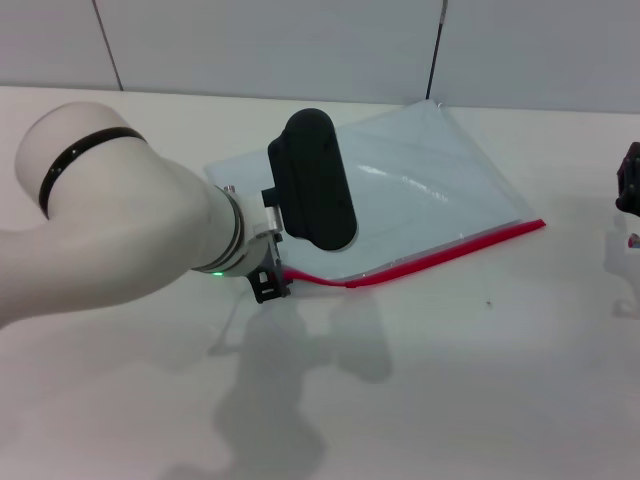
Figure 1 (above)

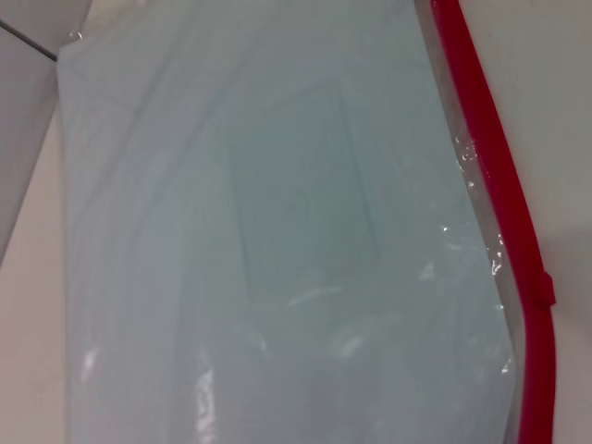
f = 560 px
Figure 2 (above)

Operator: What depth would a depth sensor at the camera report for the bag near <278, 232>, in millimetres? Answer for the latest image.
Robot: 268 millimetres.
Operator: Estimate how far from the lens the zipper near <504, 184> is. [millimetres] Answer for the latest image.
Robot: 225 millimetres.
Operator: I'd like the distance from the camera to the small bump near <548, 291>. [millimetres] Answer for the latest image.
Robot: 206 millimetres.
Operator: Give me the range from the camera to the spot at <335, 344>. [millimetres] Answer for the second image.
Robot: 239 millimetres.
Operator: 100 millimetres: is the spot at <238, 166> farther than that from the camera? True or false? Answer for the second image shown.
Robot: True.
